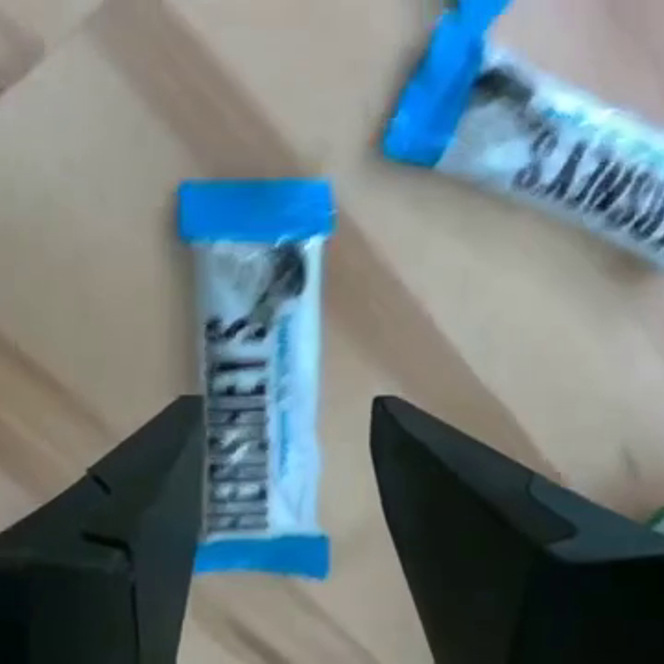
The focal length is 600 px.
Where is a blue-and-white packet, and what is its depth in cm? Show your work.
Location: (255, 377)
Edge pixels: (255, 179), (255, 570)
Apparent size = 570 − 179 = 391 px
True size ≈ 9.2 cm
Depth = focal length × true size / apparent size = 600 × 9.2 / 391 = 14.1 cm
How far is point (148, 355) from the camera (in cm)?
13.8
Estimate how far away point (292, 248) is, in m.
0.13
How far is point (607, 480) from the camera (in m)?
0.17
